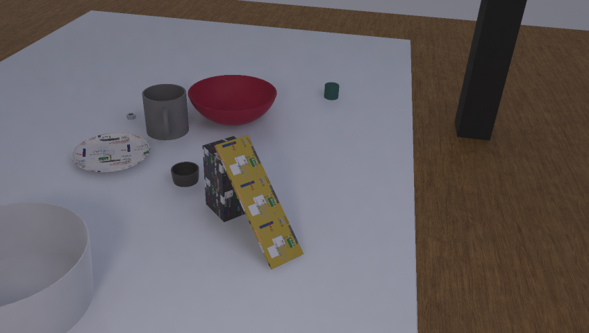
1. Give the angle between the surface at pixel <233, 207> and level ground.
About 90 degrees
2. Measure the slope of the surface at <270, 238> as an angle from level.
About 41 degrees
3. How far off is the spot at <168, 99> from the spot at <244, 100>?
About 170 mm
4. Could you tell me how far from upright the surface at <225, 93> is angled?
About 42 degrees
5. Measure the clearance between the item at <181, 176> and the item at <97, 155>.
About 70 mm
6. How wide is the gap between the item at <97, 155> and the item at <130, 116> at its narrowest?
About 76 mm
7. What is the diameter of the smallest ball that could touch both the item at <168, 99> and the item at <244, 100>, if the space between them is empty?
About 9 mm
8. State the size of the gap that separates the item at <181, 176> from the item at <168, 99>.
About 89 mm
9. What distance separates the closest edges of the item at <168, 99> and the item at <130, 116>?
About 47 mm
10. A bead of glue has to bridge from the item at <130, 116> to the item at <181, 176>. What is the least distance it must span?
About 235 mm
